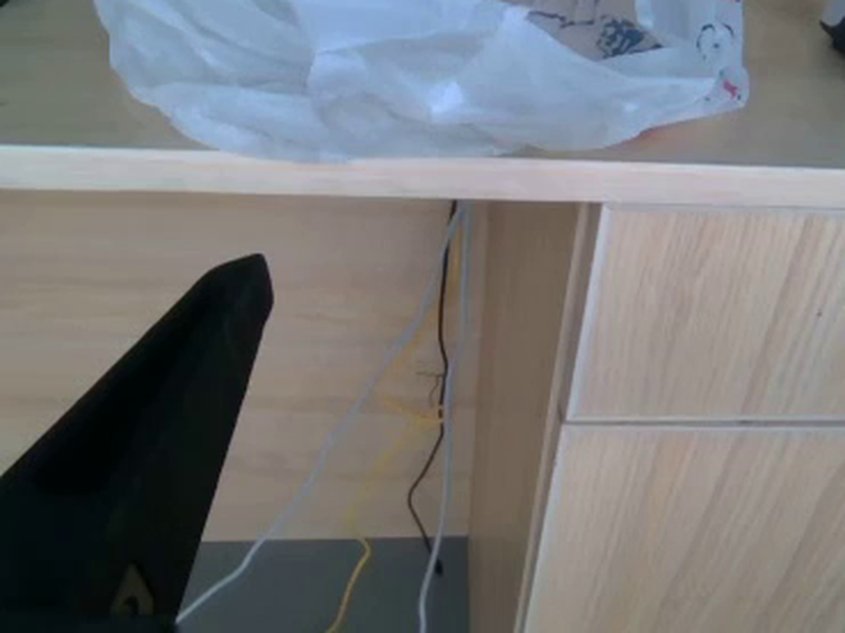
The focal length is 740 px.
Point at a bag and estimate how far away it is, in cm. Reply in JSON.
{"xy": [245, 65], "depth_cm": 28.1}
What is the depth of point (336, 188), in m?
0.28
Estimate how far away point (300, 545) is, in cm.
113.3
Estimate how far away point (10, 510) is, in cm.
7.3
